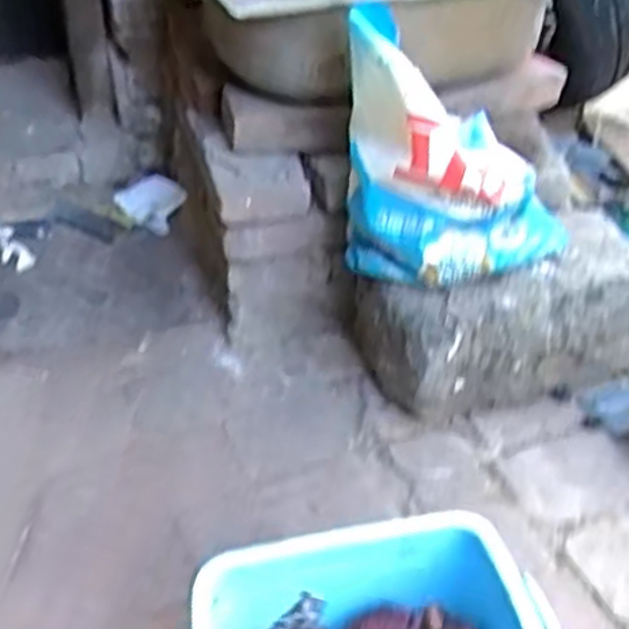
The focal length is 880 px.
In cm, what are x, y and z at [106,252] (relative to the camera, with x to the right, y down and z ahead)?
(-32.2, -9.8, 139.4)

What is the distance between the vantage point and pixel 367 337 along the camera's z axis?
1.16m

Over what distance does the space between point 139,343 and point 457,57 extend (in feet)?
1.91

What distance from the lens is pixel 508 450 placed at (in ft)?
3.49

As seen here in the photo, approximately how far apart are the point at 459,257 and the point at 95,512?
50.1 centimetres

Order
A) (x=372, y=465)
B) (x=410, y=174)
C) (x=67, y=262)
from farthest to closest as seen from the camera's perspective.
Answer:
(x=67, y=262) > (x=372, y=465) > (x=410, y=174)

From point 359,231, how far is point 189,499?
14.45 inches

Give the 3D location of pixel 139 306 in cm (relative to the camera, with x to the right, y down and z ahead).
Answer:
(-25.2, -1.3, 129.5)

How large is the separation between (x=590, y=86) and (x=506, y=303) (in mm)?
698

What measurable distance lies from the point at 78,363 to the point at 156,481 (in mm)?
262

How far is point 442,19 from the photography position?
1.05 m

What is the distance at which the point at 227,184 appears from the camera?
113.0 centimetres

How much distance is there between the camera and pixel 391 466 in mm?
1056

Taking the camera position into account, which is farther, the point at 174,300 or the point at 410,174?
the point at 174,300

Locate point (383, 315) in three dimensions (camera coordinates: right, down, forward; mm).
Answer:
(87, 2, 1106)

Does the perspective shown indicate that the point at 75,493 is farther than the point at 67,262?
No

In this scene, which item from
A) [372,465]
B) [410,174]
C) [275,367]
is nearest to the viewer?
[410,174]

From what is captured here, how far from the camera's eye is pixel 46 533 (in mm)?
1004

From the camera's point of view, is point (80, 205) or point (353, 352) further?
point (80, 205)

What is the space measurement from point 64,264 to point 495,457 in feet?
2.38

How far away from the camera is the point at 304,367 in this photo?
119.7 centimetres

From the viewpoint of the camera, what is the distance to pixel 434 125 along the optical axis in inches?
36.76

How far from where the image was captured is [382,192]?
1002 mm
